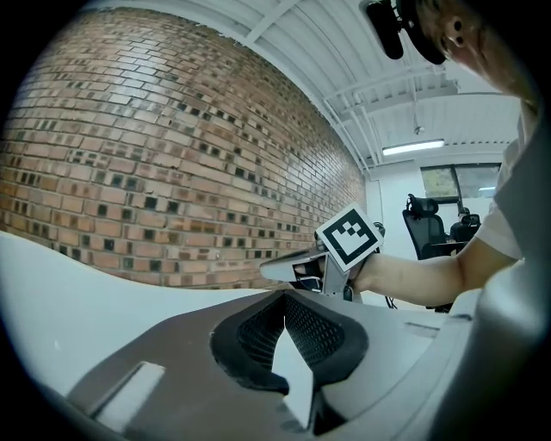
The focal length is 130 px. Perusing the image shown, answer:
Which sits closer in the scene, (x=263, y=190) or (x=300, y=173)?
(x=263, y=190)

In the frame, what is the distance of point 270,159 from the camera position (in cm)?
80.4

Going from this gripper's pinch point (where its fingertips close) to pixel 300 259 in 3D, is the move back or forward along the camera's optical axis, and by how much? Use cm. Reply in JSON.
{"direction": "forward", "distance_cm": 7.1}

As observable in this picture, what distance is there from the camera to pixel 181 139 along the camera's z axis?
0.445m

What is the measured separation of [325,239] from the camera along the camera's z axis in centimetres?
15.3

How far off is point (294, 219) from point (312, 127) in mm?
1091

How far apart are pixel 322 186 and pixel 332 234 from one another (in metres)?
1.246

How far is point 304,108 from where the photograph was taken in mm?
1130

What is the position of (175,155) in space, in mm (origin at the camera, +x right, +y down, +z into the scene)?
(-443, -290, 436)

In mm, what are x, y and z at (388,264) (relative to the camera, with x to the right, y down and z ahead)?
(162, 62, 151)

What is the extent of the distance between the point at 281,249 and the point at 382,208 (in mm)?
3204

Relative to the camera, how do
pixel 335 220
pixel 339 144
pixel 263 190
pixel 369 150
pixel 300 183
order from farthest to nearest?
pixel 369 150, pixel 339 144, pixel 300 183, pixel 263 190, pixel 335 220

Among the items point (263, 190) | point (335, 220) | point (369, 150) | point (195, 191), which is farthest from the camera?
point (369, 150)

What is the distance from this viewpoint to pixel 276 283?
0.820 metres

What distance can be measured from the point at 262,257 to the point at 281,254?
154 millimetres

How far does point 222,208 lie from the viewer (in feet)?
1.946

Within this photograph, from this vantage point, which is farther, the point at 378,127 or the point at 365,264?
the point at 378,127

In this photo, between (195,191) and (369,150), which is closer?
(195,191)

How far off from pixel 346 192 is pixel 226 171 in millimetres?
1794

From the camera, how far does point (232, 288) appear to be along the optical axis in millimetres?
611

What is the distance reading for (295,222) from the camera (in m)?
0.959

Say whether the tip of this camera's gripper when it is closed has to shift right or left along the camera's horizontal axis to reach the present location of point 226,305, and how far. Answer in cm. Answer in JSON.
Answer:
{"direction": "left", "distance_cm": 4.2}

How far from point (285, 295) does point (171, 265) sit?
0.570 metres

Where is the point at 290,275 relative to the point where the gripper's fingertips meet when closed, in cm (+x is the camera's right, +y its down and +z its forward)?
(1.1, 2.8, 8.0)

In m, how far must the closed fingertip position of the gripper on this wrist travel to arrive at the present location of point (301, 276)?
0.085

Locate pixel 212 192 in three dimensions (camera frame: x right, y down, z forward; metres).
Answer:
(-0.306, -0.140, 0.558)

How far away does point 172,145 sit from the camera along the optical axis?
16.67 inches
